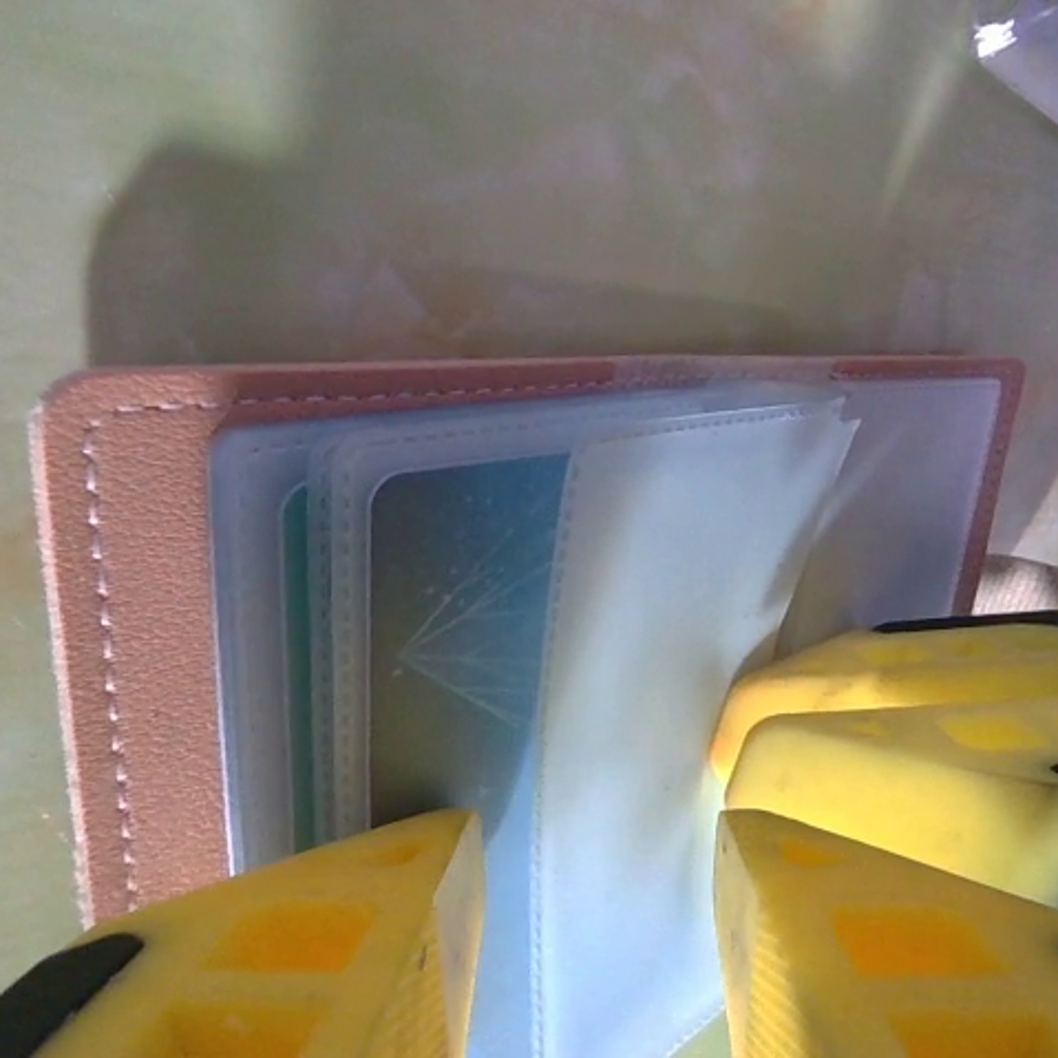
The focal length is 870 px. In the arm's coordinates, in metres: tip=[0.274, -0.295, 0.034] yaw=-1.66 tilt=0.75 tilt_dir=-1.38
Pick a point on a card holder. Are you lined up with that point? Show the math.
Card holder: pixel (124, 663)
Spot straight below the gripper: (532, 753)
Offset right in the image ≈ -0.040 m
Offset up in the image ≈ 0.024 m
Image right, in the arm's axes = (cos(yaw), sin(yaw)) = (cos(-1.66), sin(-1.66)) = (-0.089, -0.996)
Image up, in the arm's axes = (-sin(yaw), cos(yaw)) = (0.996, -0.089)
Move = offset right × image right + offset up × image up = -0.040 × (-0.089, -0.996) + 0.024 × (0.996, -0.089) = (0.027, 0.038) m
Goal = tip + move = (0.274, -0.295) + (0.027, 0.038) = (0.301, -0.257) m
Length of the move = √(0.027² + 0.038²) = 0.047 m
Lined up (within 0.02 m)? 0.047 ≥ 0.02, so no
